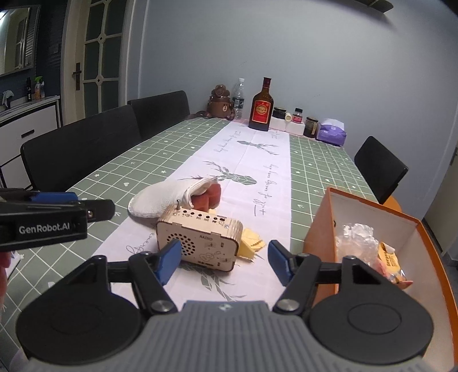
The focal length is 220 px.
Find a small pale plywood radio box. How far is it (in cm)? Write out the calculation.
Position in the image: (210, 238)
Endpoints: (157, 222), (238, 249)
Size in the image = √((238 - 157)² + (249 - 222)²) = 85 px
Real size ≈ 11.1 cm
Distance from the camera = focal length × real size / size in the image = 220 × 11.1 / 85 = 28.7 cm
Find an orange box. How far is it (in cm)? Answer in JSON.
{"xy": [396, 229], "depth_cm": 30.0}
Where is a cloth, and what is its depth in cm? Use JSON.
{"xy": [150, 203], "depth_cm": 37.5}
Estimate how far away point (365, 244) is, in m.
0.238
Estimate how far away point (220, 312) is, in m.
0.053
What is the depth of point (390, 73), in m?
0.763
